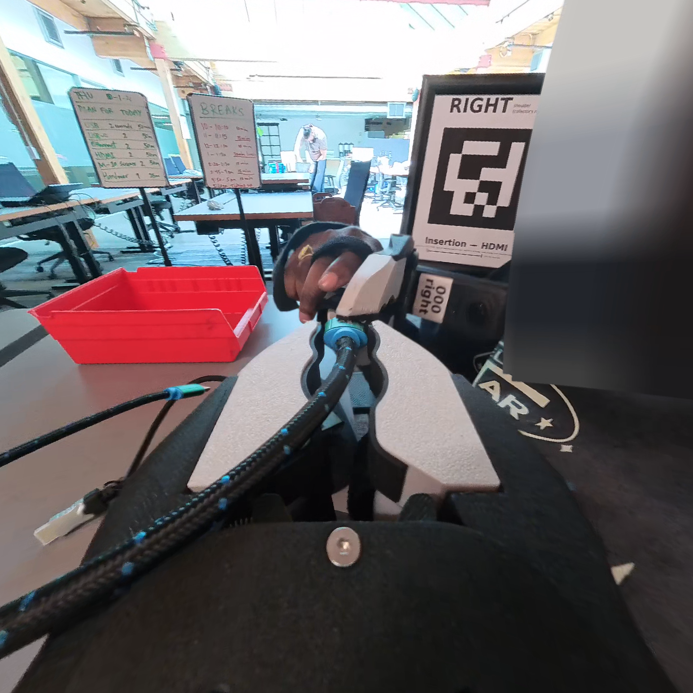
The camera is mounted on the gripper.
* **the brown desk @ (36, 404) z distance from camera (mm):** 403
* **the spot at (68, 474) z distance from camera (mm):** 312
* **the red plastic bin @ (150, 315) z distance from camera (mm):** 422
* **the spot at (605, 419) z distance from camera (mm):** 189
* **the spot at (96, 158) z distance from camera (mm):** 1149
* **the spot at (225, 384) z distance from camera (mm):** 90
